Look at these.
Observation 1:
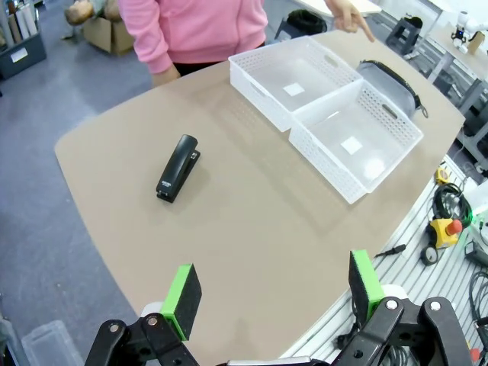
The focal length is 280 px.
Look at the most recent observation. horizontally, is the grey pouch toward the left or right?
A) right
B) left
A) right
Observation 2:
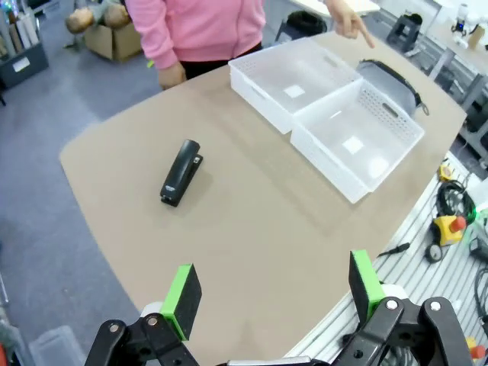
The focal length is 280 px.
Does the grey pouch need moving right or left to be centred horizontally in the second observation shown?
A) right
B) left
B) left
